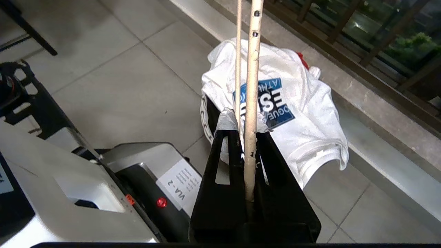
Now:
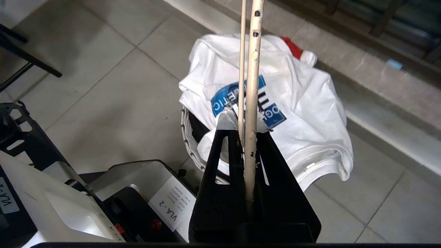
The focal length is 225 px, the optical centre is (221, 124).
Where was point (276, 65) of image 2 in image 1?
[291, 72]
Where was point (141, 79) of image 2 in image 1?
[144, 72]
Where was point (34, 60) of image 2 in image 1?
[33, 32]
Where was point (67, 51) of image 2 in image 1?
[66, 32]
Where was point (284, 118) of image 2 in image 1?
[293, 117]
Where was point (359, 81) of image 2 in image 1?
[347, 99]
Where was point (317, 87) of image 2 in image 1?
[320, 96]
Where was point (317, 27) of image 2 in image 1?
[317, 51]
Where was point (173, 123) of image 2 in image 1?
[171, 117]
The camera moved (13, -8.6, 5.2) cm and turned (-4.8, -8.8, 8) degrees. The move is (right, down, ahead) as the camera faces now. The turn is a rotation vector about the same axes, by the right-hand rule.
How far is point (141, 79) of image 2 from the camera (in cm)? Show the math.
In image 1: (144, 72)
Lens distortion: small
With the camera's turn undone = (144, 72) rotated by (4.8, 8.8, -8) degrees = (172, 63)
Parallax in x = 172 - 141 = 31 px
Pixels from centre = 172 - 221 = -49 px
Depth = (focal length · move right - pixels from centre · move ahead) / parallax = (225 · 13 - (-49) · 5.2) / 31 = (2925 - (-254.8)) / 31 = 3179.8 / 31 = 102.6 cm
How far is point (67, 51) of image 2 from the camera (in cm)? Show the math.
In image 1: (66, 32)
Lens distortion: small
With the camera's turn undone = (66, 32) rotated by (4.8, 8.8, -8) degrees = (97, 38)
Parallax in x = 97 - 67 = 30 px
Pixels from centre = 97 - 221 = -124 px
Depth = (focal length · move right - pixels from centre · move ahead) / parallax = (225 · 13 - (-124) · 5.2) / 30 = (2925 - (-644.8)) / 30 = 3569.8 / 30 = 119.0 cm
